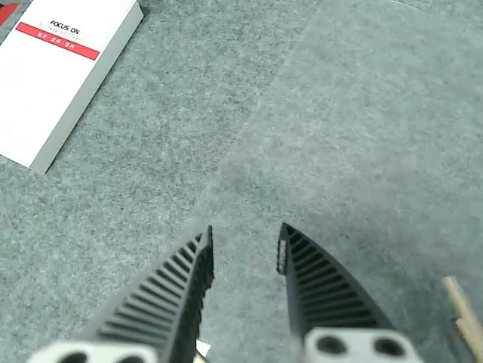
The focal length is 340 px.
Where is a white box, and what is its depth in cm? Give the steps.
Location: (56, 68)
Opposite edges: (5, 37), (95, 94)
Apparent size = √((95 - 5)² + (94 - 37)²) = 107 px
Physical size ≈ 10.1 cm
Distance = focal length × physical size / apparent size = 340 × 10.1 / 107 = 32.1 cm
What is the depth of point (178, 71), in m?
0.318
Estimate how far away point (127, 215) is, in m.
0.285
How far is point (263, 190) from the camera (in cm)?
28.1
